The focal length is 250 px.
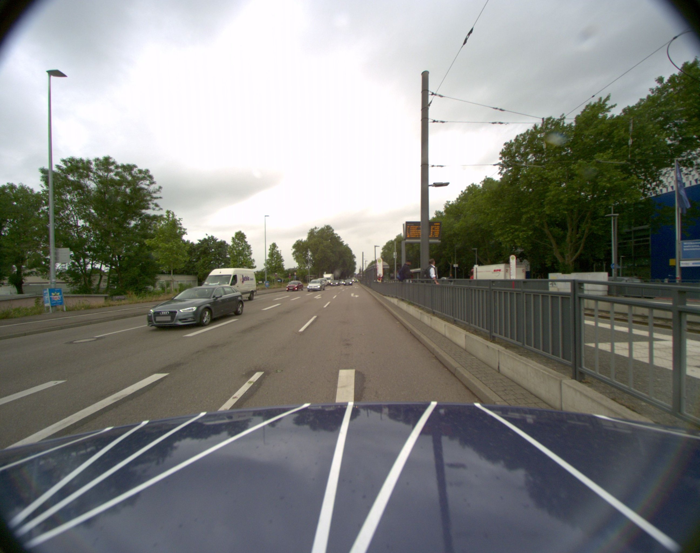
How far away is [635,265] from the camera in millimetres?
52598

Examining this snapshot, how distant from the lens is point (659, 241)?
1630 inches

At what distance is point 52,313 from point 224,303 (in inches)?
397

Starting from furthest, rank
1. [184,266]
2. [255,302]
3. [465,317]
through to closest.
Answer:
[184,266] → [255,302] → [465,317]

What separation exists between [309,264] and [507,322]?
241 ft

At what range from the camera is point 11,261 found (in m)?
25.4

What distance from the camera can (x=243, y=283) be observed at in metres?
18.7

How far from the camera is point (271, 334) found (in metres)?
7.52

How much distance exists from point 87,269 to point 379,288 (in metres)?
34.1

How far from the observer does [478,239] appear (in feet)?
167

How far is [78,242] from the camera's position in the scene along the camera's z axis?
26.3 metres

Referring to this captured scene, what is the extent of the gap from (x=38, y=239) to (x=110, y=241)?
5.34 m

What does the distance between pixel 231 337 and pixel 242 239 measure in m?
30.5

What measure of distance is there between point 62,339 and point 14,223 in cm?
3091

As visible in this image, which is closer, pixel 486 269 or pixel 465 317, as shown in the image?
pixel 465 317

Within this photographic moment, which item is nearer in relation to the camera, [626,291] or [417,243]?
[417,243]

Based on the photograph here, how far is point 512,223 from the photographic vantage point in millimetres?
34591

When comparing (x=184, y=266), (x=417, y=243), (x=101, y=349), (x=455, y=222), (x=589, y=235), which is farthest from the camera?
(x=455, y=222)

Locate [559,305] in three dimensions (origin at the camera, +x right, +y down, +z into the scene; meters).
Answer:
(11.74, 1.48, 13.88)

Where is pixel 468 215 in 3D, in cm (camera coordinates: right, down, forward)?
(2140, -1170, 4485)

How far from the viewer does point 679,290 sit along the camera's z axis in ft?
36.6

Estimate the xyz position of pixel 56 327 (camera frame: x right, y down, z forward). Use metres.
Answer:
(-11.63, 1.88, 9.69)

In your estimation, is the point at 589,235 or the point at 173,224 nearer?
the point at 173,224
